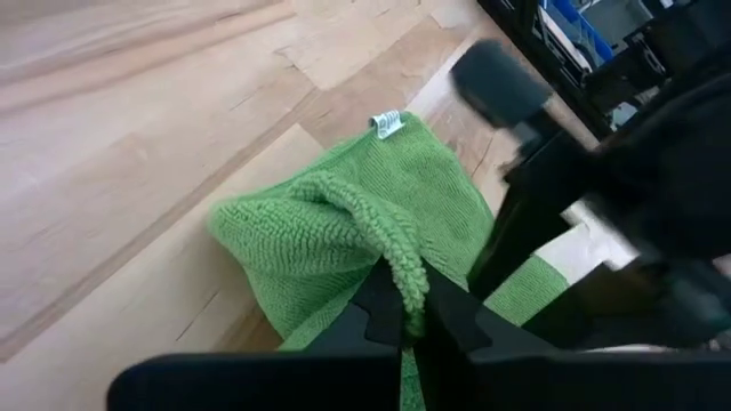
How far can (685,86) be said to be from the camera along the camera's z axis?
0.130 metres

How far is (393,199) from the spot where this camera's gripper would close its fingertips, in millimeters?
122

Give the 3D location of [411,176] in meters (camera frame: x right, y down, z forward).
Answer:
(0.030, -0.020, 0.243)

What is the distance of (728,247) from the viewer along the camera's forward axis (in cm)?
11.8

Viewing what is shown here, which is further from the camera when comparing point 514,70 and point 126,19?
point 126,19

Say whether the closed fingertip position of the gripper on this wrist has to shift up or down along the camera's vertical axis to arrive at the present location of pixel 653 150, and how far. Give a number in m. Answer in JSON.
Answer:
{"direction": "up", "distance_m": 0.038}

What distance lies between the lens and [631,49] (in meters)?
0.415

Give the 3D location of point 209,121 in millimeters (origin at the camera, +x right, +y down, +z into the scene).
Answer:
(-82, -45, 193)

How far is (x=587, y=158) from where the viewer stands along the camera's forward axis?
0.136 m

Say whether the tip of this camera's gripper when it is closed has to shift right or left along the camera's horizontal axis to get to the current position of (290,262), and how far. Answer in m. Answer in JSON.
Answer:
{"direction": "left", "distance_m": 0.039}

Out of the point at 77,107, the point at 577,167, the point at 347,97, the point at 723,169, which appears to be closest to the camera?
the point at 723,169

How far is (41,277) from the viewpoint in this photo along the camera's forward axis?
5.22 inches

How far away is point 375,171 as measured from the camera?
23.1cm

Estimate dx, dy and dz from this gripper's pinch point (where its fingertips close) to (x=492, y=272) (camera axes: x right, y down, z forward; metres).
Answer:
(0.044, 0.010, 0.049)

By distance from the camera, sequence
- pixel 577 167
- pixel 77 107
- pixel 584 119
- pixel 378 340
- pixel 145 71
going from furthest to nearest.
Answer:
pixel 584 119 > pixel 145 71 > pixel 77 107 > pixel 577 167 > pixel 378 340

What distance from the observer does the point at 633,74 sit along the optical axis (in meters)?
0.425

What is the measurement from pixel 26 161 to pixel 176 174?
53 mm

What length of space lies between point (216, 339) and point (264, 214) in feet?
0.200

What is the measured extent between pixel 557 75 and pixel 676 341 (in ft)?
1.338

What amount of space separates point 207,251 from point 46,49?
0.114 m

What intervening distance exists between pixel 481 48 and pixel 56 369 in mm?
188

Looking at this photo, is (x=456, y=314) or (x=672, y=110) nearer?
(x=456, y=314)

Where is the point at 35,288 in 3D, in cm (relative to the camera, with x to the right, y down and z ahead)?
(-11.8, 2.9, 13.1)

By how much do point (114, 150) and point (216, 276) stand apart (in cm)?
7.2

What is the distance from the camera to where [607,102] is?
0.452m

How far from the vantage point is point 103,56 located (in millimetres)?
175

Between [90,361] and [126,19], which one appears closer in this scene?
[90,361]
